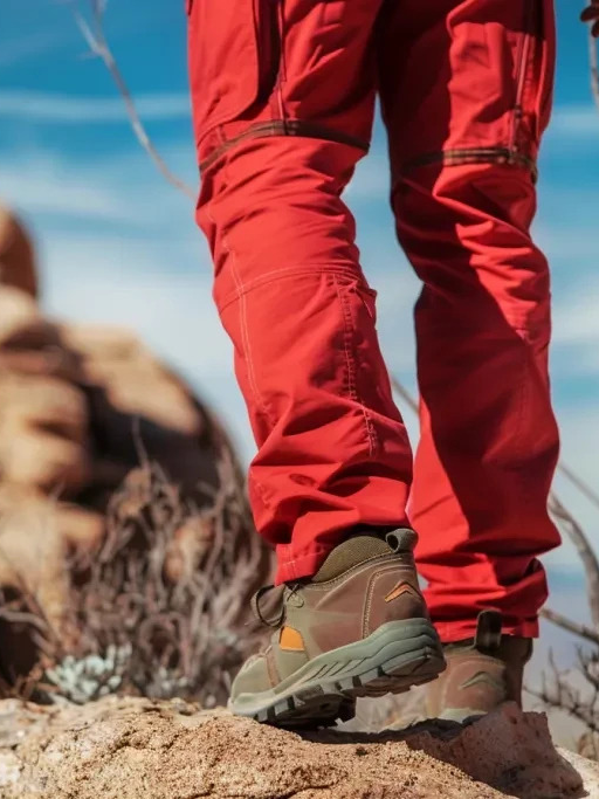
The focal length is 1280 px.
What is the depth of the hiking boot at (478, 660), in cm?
193.8
